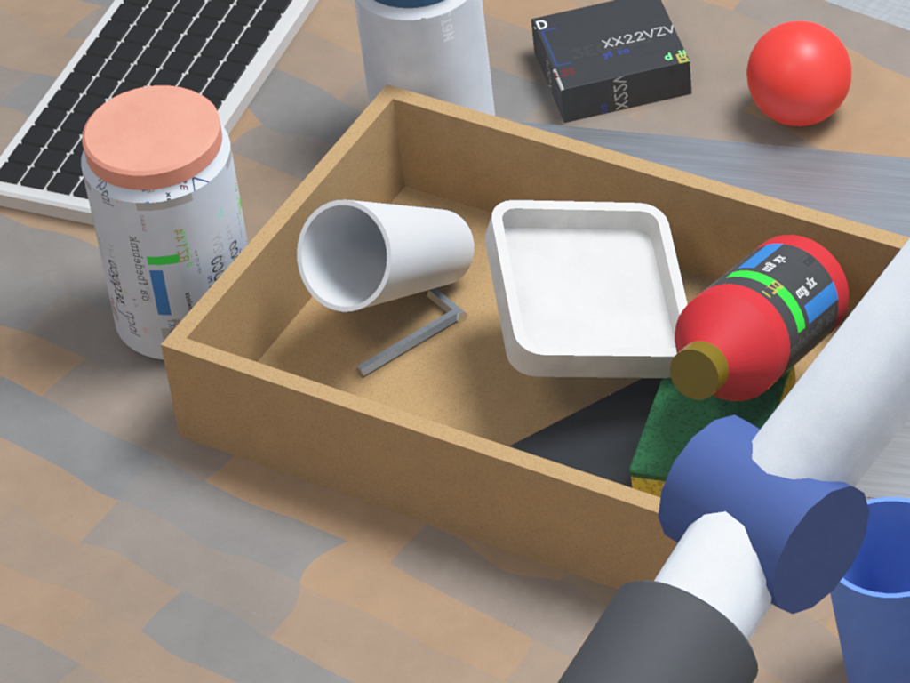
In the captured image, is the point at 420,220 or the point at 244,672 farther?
the point at 420,220

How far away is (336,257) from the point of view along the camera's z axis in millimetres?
2206

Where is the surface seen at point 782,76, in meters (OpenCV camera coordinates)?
(0.205, -0.166, 2.303)

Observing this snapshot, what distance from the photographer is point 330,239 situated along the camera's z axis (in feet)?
7.212

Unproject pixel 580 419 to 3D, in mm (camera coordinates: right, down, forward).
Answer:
(74, 46, 2154)

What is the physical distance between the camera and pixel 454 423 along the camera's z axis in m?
2.173

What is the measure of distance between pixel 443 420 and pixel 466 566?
0.118m

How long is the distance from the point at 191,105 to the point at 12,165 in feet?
0.756

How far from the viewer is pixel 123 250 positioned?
7.153ft

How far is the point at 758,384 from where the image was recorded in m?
2.057

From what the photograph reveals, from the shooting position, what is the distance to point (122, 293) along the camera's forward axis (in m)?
2.212

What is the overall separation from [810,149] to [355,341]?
32.5 cm

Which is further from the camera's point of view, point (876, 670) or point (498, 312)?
point (498, 312)

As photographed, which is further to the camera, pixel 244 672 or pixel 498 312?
pixel 498 312

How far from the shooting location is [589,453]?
2132 millimetres

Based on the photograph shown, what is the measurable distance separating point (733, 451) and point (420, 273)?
0.520 meters

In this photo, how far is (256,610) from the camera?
2.082 meters
